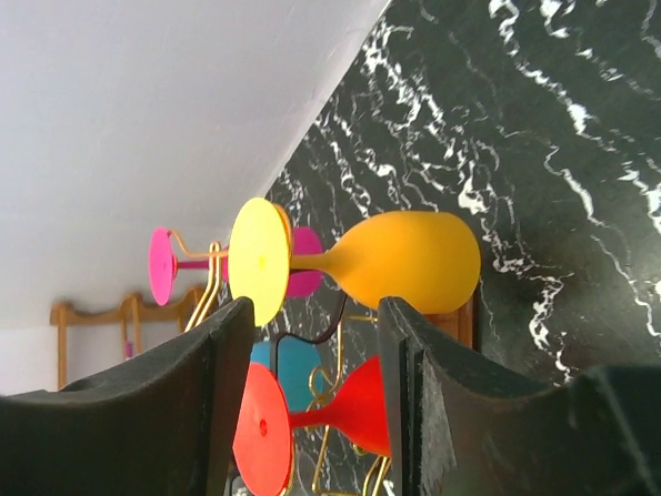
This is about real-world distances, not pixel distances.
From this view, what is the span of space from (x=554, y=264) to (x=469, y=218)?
4.03 inches

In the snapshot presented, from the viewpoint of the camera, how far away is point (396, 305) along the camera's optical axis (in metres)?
0.13

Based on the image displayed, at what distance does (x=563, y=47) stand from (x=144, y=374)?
0.44 m

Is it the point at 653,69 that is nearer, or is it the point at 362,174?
the point at 653,69

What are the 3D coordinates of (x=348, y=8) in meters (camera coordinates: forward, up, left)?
(0.575, 0.315, -0.024)

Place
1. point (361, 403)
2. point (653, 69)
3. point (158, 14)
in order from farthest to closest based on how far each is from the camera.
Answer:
point (158, 14) > point (653, 69) > point (361, 403)

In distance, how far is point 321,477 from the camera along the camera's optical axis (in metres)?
0.65

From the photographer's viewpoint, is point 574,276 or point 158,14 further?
point 158,14

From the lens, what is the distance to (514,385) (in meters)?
0.07

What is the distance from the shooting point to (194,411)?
0.09 m

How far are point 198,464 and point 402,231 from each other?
237 millimetres

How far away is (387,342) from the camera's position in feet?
0.44

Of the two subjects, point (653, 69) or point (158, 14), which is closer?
point (653, 69)

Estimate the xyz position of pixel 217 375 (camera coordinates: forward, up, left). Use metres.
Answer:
(0.101, -0.030, 0.026)

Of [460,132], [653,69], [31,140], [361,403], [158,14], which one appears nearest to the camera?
[361,403]

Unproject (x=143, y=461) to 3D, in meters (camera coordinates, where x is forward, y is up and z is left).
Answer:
(0.062, -0.031, 0.027)

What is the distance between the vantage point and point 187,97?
2.029ft

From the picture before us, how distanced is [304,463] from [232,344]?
64.6 centimetres

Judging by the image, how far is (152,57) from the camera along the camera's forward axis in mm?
556

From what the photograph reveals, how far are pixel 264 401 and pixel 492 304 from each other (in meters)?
0.27

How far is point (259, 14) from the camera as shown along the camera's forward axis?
549mm

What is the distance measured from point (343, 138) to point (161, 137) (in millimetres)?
276

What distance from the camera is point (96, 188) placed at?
0.71 metres
